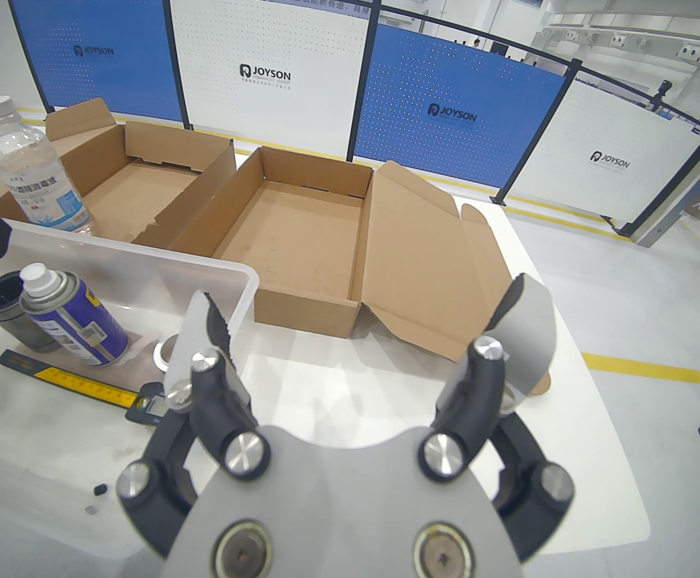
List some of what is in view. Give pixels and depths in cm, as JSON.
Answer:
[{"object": "bin", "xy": [241, 272], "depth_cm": 23.2}]

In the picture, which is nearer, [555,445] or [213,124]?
[555,445]

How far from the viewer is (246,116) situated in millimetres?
2198

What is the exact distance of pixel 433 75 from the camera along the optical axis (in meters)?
1.843

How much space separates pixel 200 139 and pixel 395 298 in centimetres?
45.1

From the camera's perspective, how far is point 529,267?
0.464 meters

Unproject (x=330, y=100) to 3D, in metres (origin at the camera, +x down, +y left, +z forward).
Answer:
(-1.417, 0.150, 2.050)

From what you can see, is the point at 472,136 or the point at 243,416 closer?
the point at 243,416

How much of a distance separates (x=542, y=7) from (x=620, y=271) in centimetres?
243.2

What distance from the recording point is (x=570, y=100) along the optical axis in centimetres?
180.5

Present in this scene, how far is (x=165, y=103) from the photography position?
2.161 meters

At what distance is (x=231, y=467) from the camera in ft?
0.172

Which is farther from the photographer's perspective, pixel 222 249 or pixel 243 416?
pixel 222 249

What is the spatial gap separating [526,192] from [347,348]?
9.143 feet

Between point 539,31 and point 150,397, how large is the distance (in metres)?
3.650

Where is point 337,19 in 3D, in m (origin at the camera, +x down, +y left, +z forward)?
(-1.759, 0.085, 1.688)

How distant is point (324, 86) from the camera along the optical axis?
78.06 inches

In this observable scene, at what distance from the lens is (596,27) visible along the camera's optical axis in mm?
2076
